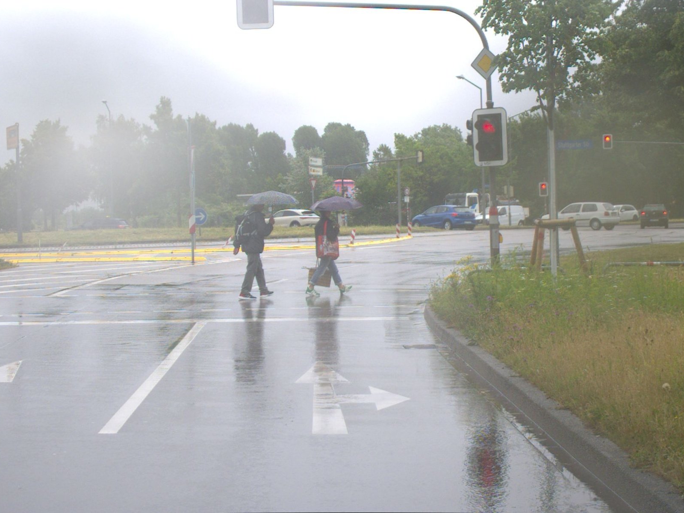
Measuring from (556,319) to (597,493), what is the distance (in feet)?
22.5

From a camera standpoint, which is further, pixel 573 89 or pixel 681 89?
pixel 681 89

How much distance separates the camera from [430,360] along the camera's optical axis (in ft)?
205

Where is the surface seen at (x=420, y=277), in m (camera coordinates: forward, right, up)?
(62.76, 3.37, -0.89)

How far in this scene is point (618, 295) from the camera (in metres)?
15.8

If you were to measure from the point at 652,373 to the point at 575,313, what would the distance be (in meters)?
3.72

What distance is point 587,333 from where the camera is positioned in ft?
45.2

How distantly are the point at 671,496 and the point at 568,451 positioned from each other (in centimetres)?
220

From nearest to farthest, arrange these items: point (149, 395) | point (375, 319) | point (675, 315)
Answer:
1. point (149, 395)
2. point (675, 315)
3. point (375, 319)

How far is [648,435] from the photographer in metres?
8.53

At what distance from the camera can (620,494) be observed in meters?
7.93

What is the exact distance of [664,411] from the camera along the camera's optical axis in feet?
30.3

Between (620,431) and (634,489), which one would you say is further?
(620,431)

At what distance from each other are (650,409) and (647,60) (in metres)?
23.7

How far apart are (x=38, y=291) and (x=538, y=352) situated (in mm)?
15139

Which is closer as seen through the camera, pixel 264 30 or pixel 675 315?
pixel 675 315

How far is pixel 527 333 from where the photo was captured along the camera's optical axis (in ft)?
45.1

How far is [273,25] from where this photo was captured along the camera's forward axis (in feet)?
83.4

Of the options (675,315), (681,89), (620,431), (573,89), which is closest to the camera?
(620,431)

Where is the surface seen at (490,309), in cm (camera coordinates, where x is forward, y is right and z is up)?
(1654, 168, -60)

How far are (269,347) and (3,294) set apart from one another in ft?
16.5

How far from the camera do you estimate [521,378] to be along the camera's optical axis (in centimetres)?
1233

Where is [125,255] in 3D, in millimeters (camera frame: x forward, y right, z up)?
(43220, -6379, 34)
